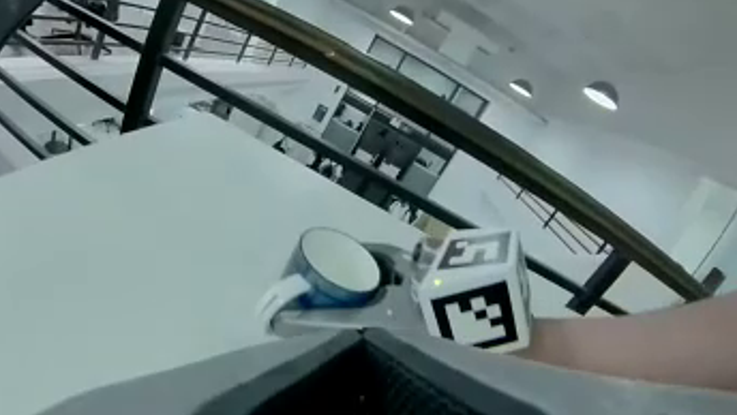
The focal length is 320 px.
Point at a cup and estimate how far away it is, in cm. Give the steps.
Location: (331, 270)
Opposite edges: (306, 231), (323, 307)
Span in the image = √((323 − 306)² + (307 − 231)²) = 78 px
Actual span ≈ 6.4 cm
Distance from the camera = focal length × actual span / span in the image = 320 × 6.4 / 78 = 26.3 cm
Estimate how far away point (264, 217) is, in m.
0.429
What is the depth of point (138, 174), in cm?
35.1
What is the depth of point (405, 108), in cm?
69.8
